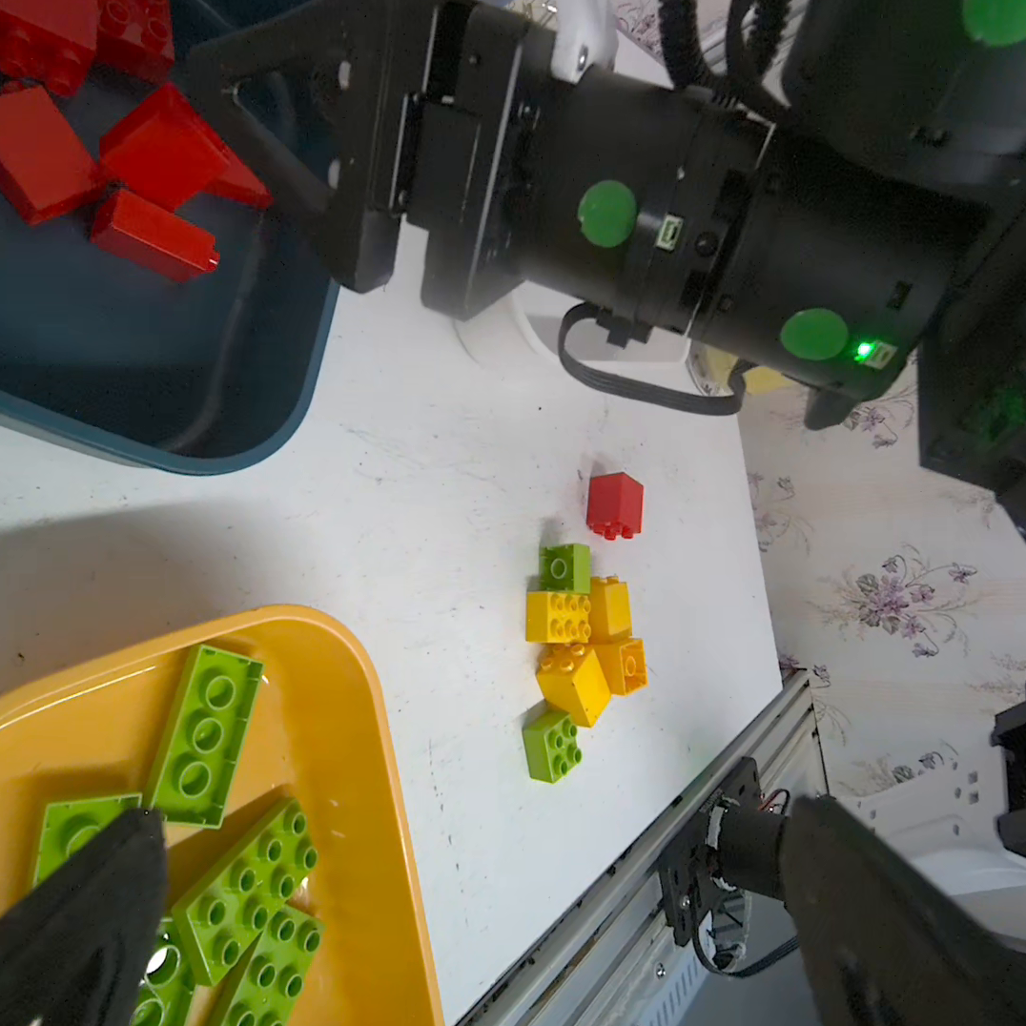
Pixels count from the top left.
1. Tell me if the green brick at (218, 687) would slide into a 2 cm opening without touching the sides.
No
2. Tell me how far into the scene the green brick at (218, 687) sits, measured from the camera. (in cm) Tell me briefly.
Around 27.9 cm.
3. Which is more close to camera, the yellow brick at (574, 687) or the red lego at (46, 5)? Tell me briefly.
The red lego, it seems.
